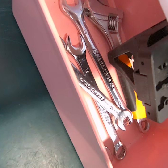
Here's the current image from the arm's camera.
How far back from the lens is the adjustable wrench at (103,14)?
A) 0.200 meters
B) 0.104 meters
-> A) 0.200 meters
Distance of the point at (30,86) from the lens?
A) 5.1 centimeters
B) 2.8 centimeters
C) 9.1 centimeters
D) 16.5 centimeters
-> D) 16.5 centimeters
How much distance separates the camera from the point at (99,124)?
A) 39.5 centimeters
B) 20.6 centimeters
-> B) 20.6 centimeters
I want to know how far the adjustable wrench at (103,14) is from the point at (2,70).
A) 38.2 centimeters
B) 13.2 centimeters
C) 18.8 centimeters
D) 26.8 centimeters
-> B) 13.2 centimeters
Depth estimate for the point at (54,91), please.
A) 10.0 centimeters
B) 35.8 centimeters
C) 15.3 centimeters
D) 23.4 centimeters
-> C) 15.3 centimeters
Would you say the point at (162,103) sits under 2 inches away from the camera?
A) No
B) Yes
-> A) No
